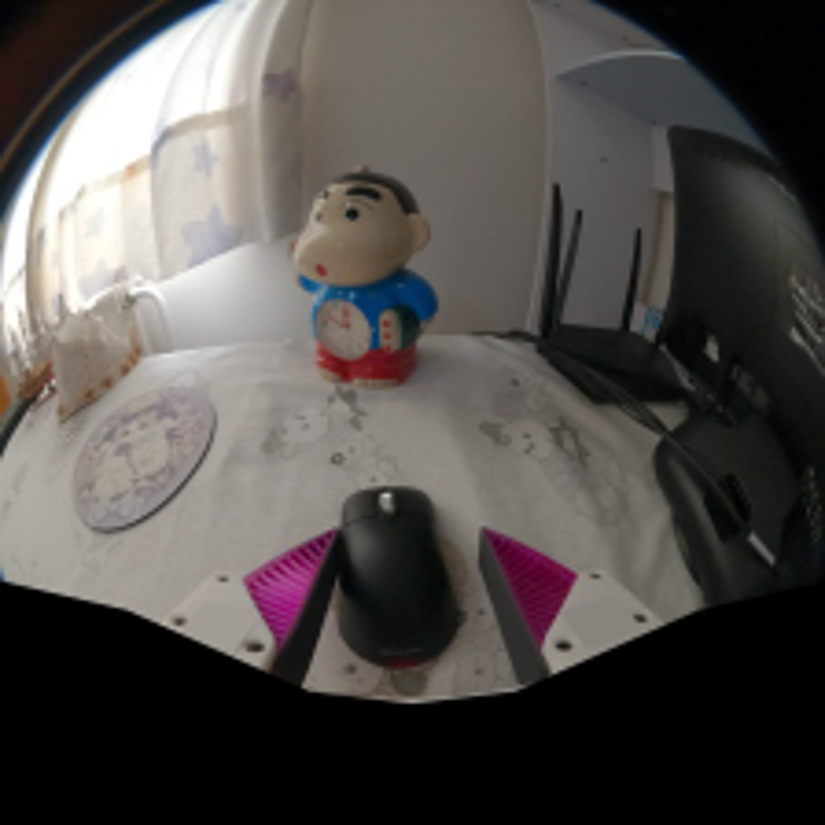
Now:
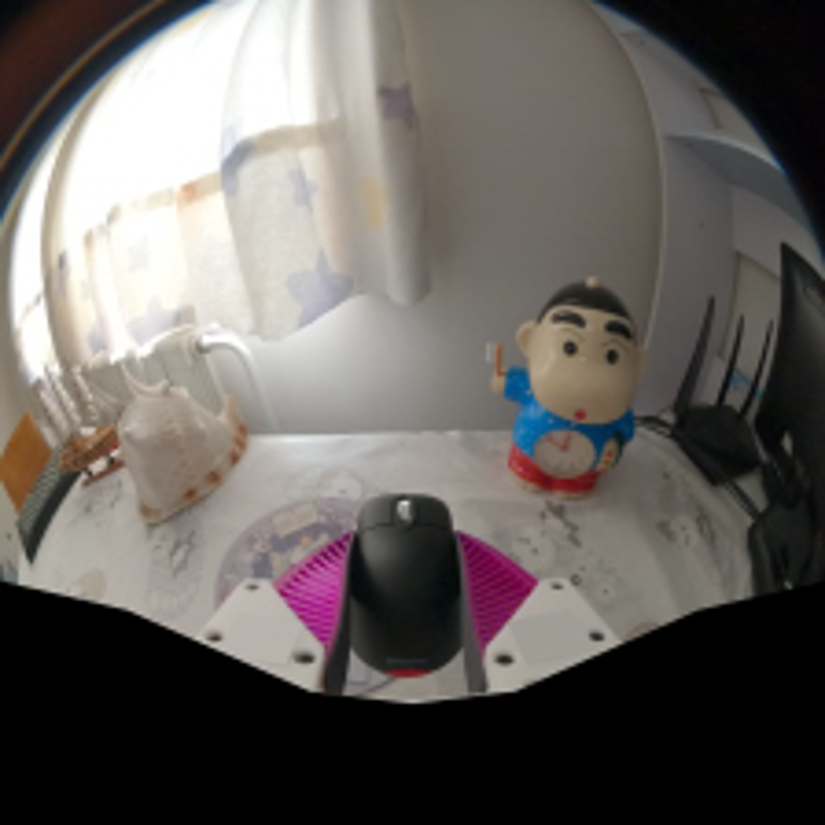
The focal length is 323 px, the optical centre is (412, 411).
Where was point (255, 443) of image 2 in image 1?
[143, 361]
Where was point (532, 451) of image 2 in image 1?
[319, 334]
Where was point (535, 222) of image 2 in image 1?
[404, 165]
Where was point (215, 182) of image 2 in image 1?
[147, 161]
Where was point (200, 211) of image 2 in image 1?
[135, 184]
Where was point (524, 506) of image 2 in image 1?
[315, 390]
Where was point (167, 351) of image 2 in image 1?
[104, 303]
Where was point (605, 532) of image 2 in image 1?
[397, 420]
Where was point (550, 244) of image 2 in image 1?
[419, 184]
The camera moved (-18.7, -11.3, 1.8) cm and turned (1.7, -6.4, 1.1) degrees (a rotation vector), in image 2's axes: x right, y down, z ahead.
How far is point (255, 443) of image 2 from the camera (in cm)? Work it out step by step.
Same point in image 1: (143, 361)
Lens distortion: too large to triangulate
Depth ≈ 43.4 cm
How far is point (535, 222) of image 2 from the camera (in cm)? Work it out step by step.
Same point in image 1: (404, 165)
Lens distortion: too large to triangulate
Depth ≈ 46.5 cm
